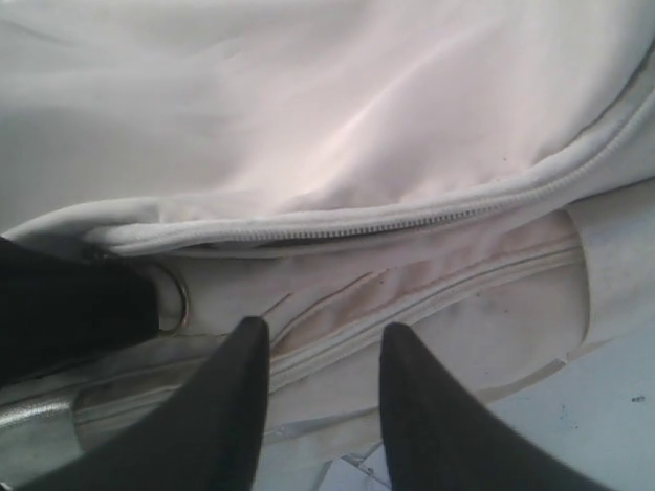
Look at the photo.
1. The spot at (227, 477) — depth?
7.8 cm
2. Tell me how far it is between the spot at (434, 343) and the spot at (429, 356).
7.8 cm
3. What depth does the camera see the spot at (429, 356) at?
10.1 cm
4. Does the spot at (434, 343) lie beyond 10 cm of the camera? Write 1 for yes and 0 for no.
1
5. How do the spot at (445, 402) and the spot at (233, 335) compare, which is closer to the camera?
the spot at (445, 402)
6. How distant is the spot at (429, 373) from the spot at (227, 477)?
3.8 cm
